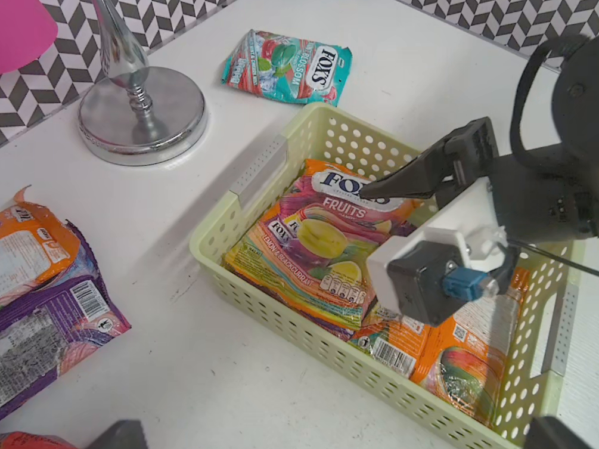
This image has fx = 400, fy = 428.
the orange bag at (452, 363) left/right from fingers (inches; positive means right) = 4.6
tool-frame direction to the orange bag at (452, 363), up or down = down
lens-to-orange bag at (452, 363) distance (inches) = 13.4
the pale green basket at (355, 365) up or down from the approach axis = down
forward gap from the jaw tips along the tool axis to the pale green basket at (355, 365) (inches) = 6.4
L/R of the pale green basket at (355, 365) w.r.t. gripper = right
